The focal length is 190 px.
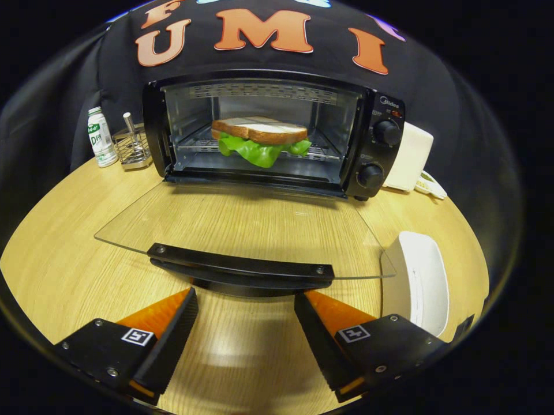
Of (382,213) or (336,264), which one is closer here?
(336,264)

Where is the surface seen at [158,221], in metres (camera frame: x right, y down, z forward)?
(-0.146, 0.018, 0.201)

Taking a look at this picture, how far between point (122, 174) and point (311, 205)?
0.36 m

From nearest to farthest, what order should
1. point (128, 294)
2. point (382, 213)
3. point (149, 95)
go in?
point (128, 294) < point (149, 95) < point (382, 213)

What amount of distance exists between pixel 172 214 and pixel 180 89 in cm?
19.3

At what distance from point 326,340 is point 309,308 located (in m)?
0.04

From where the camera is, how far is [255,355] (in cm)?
10.6

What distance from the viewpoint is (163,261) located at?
120 millimetres

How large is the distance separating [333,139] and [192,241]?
0.849 feet

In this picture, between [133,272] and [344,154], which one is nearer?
[133,272]

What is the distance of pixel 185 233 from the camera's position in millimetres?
195

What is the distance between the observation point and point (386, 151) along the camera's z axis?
0.20m

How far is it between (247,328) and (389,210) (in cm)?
27.5

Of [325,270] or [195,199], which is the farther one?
[195,199]

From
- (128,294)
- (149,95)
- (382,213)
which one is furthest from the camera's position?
(382,213)

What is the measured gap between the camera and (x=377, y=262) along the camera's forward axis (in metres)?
0.19

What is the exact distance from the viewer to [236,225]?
21.2 centimetres

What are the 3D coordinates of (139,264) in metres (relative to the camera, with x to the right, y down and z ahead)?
(-0.144, 0.070, 0.154)

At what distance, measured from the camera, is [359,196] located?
26.6 centimetres

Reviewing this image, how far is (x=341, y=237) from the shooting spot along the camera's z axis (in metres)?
0.21

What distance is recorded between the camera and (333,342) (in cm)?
6.7

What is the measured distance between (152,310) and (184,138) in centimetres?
25.3

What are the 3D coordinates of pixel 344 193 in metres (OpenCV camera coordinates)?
(0.089, -0.022, 0.239)
